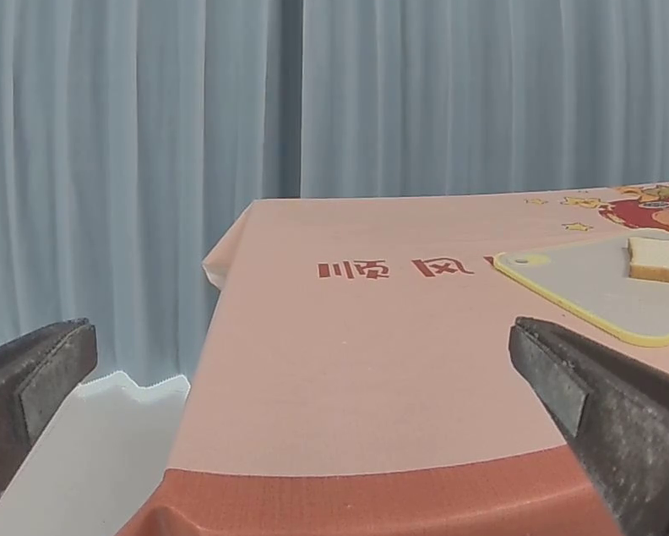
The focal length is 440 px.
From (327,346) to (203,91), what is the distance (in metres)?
0.96

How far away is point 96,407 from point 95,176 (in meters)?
0.69

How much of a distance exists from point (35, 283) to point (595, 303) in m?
1.41

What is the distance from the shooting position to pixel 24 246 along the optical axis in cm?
116.4

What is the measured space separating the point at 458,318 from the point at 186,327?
111.6 cm

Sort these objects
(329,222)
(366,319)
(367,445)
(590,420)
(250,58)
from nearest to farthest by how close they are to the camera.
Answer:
(590,420) → (367,445) → (366,319) → (329,222) → (250,58)

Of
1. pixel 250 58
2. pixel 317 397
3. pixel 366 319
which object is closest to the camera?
pixel 317 397

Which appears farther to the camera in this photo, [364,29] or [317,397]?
[364,29]

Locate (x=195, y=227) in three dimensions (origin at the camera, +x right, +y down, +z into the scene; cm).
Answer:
(-37.9, -9.9, 118.8)

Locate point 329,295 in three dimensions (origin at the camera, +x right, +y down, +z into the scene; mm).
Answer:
(-4, 22, 370)

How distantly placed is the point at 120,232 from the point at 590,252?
3.779 feet

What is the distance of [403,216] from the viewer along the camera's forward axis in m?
0.61

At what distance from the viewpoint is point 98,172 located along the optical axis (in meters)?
1.14

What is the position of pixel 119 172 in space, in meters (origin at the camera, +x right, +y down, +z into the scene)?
(-0.599, -0.238, 1.131)

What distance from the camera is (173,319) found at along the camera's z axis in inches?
51.15

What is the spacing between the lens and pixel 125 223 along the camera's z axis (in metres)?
1.18

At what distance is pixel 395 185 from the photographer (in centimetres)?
125.6

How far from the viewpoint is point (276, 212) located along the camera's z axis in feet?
2.05

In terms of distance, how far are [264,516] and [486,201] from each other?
0.61 metres

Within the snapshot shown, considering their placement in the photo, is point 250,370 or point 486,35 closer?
point 250,370

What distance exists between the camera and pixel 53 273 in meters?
1.22

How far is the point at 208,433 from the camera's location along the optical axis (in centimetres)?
21.1

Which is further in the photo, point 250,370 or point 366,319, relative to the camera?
point 366,319
